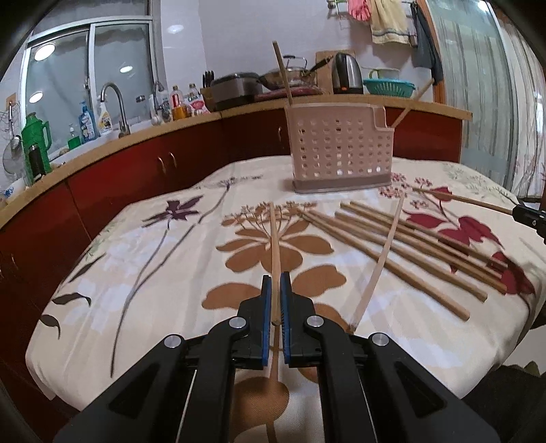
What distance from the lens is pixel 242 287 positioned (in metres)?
0.187

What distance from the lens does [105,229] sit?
351 millimetres

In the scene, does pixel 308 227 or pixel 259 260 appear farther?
pixel 308 227

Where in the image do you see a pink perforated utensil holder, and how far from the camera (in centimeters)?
[339, 150], 30.3 centimeters

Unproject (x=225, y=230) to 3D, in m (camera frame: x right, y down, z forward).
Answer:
(-0.066, 0.002, 0.277)

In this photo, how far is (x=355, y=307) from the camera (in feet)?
0.498

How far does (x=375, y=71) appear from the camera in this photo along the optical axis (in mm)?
766

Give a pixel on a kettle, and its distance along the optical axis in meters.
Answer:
[346, 73], 0.691 meters

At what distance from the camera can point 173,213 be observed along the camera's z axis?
354mm

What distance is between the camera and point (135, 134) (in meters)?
0.564

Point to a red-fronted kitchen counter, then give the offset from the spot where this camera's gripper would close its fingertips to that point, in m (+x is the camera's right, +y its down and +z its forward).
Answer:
[170,160], offset (-0.419, -0.312, 0.607)

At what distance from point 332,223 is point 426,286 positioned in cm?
14.1

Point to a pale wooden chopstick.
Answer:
[274,235]

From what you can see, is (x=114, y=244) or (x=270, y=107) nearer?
(x=114, y=244)

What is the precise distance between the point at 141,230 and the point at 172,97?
1.175 meters

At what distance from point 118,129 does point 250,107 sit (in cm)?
83.9

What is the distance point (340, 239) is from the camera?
22.9 centimetres

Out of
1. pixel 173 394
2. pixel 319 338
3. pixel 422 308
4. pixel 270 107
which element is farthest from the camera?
pixel 270 107

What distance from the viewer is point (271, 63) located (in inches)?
44.58

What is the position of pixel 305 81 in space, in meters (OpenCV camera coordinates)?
(0.162, -0.776, 0.886)

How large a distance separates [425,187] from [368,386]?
40.1cm
